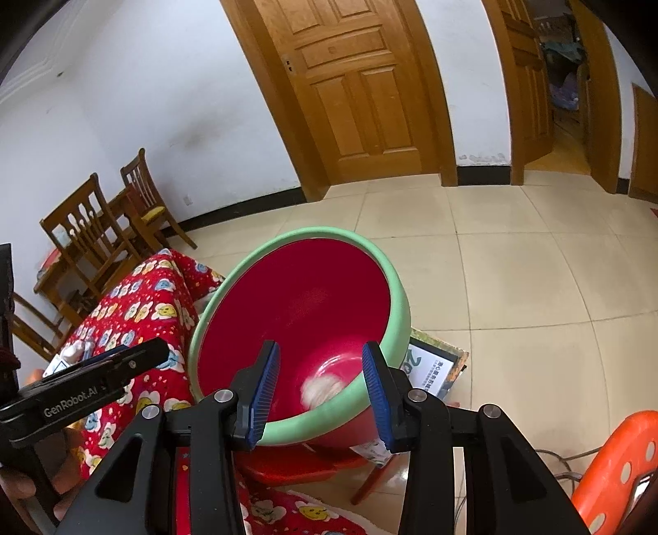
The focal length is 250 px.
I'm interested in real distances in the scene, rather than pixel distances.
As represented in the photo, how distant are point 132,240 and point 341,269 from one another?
1564 mm

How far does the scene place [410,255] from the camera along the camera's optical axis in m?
1.012

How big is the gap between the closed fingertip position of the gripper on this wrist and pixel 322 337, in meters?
0.294

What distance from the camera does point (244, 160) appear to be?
1.548 metres

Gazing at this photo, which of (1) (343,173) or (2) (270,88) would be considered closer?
(2) (270,88)

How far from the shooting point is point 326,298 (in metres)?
0.367

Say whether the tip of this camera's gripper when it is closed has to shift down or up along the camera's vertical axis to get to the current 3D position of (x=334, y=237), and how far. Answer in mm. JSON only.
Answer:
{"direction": "up", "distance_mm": 87}

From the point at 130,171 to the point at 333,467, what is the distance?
7.105 feet

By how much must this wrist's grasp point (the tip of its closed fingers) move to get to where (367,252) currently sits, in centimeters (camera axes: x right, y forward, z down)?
(4.4, 13.0, -6.6)

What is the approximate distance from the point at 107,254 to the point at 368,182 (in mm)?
1686

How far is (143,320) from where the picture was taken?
26.3 centimetres

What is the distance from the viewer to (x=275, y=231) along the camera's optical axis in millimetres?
1547

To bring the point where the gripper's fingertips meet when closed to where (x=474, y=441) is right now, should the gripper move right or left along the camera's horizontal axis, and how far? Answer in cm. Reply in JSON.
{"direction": "right", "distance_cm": 4.8}

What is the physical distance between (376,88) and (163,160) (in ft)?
5.658

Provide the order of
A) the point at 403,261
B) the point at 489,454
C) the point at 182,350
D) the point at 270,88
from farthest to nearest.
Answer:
the point at 270,88 > the point at 403,261 > the point at 182,350 > the point at 489,454

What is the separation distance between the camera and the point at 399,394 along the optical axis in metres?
0.079

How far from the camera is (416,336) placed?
0.428 m

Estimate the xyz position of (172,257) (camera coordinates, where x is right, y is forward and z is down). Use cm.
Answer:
(-29.6, 43.4, -4.7)

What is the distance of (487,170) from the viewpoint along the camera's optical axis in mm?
1126

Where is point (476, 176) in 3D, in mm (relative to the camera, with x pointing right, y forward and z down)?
(878, 1180, -603)

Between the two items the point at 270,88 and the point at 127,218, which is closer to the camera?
the point at 270,88

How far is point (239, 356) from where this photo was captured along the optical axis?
326mm

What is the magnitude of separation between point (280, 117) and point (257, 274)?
1.354m

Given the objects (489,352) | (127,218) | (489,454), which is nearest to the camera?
(489,454)

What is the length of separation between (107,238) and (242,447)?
5.071 feet

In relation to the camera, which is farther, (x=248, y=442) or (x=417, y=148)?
(x=417, y=148)

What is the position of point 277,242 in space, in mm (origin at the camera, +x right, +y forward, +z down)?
(-59, 320, -50)
